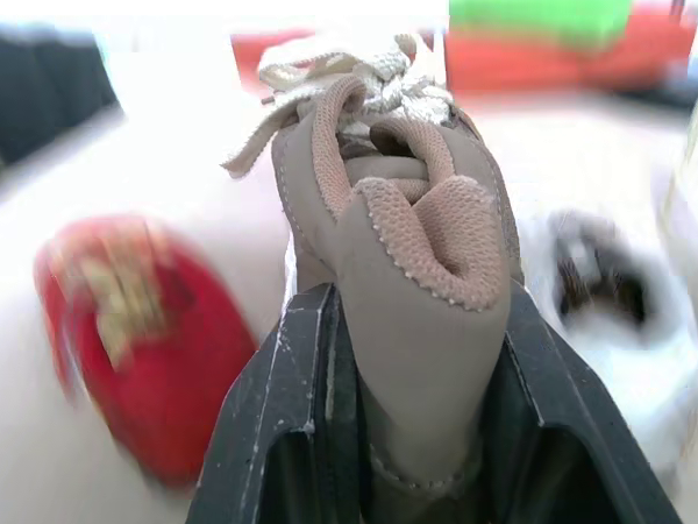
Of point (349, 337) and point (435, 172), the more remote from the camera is point (435, 172).
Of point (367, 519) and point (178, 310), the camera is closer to point (367, 519).
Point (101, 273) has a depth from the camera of 16.1 centimeters.
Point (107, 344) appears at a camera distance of 13.8 centimeters.
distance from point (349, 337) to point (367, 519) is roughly 2.6 centimeters
